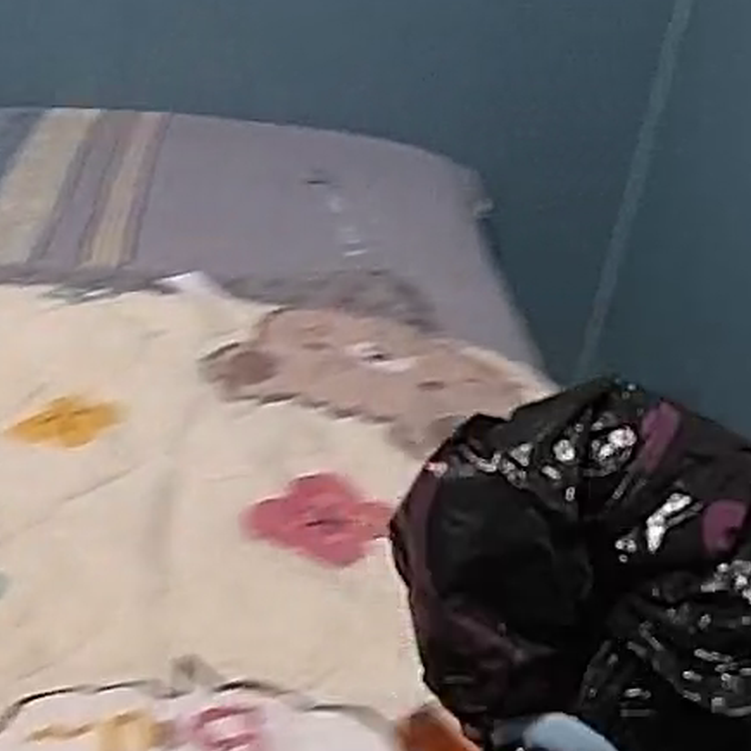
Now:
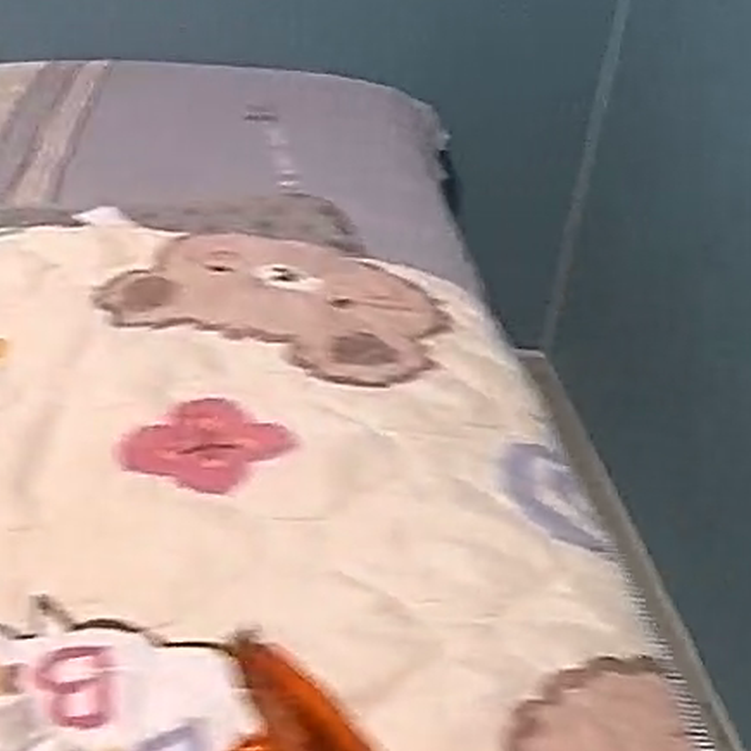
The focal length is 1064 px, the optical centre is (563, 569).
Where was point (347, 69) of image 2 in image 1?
[394, 135]
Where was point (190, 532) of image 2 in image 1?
[320, 602]
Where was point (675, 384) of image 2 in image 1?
hidden
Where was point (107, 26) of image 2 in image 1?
[162, 79]
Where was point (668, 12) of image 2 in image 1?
[708, 94]
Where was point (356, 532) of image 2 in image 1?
hidden
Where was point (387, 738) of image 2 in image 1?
out of view
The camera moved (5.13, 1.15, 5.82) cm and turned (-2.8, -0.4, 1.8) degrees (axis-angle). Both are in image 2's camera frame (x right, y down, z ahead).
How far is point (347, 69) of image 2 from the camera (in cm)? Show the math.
Same point in image 1: (394, 135)
Lens distortion: too large to triangulate
Depth ≈ 151.3 cm
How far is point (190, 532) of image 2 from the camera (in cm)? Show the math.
Same point in image 1: (320, 602)
Lens distortion: too large to triangulate
Depth ≈ 45.6 cm
